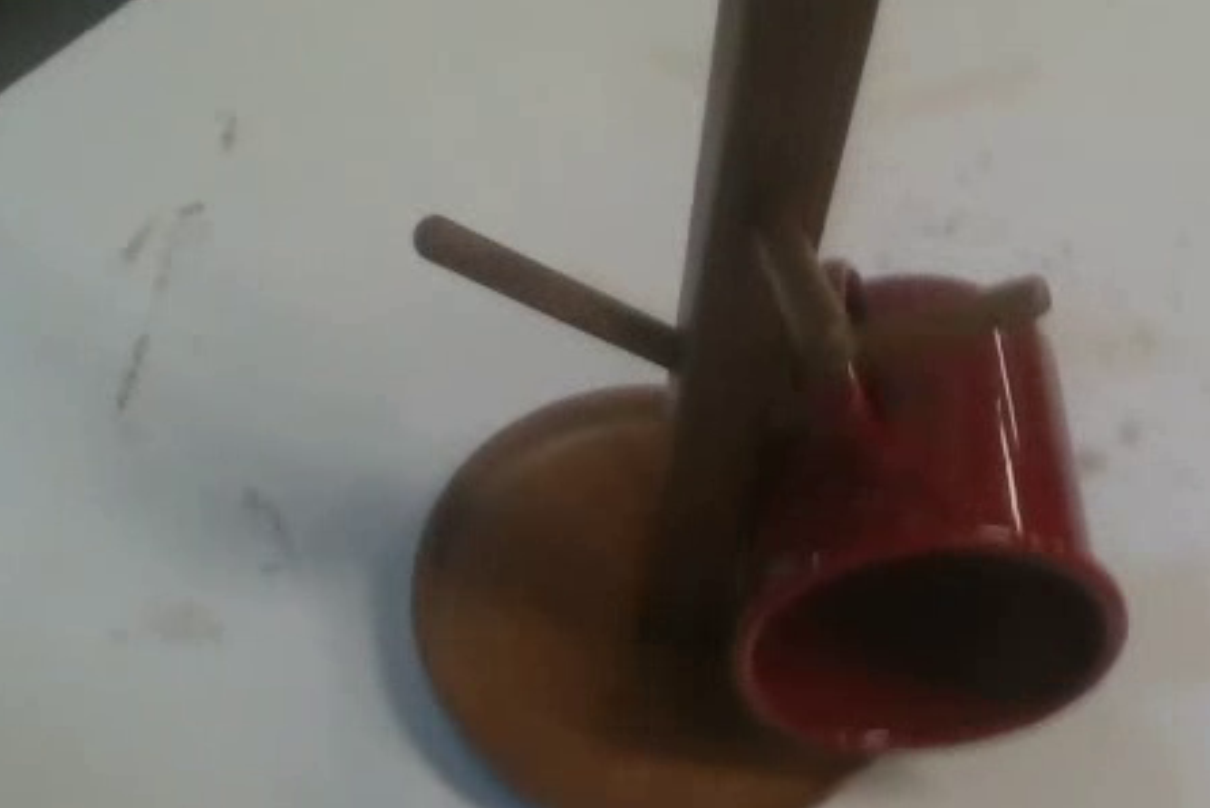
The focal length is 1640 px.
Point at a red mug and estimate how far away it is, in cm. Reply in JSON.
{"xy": [928, 605], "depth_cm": 45.7}
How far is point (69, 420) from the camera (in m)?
0.481
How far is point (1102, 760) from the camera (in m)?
0.502
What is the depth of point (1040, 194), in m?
0.602
